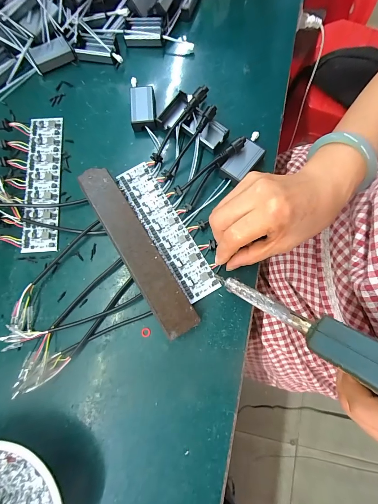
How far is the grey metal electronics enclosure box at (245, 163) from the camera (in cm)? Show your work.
Endpoints: (256, 144), (224, 177)
Physical span ≈ 5.4 cm
Span in pixels = √((256 − 224)² + (177 − 144)²) = 46 px
Focal length ≈ 250 px
Distance from the camera = focal length × physical span ÷ span in pixels = 250 × 5.4 ÷ 46 = 29.3 cm
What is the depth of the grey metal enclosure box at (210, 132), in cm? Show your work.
Endpoints: (192, 118), (222, 142)
Physical span ≈ 4.7 cm
Span in pixels = √((222 − 192)² + (142 − 118)²) = 38 px
Distance from the camera = focal length × physical span ÷ span in pixels = 250 × 4.7 ÷ 38 = 30.9 cm
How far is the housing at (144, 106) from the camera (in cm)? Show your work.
Endpoints: (138, 86), (140, 132)
Physical span ≈ 5.7 cm
Span in pixels = √((140 − 138)² + (132 − 86)²) = 46 px
Distance from the camera = focal length × physical span ÷ span in pixels = 250 × 5.7 ÷ 46 = 31.0 cm
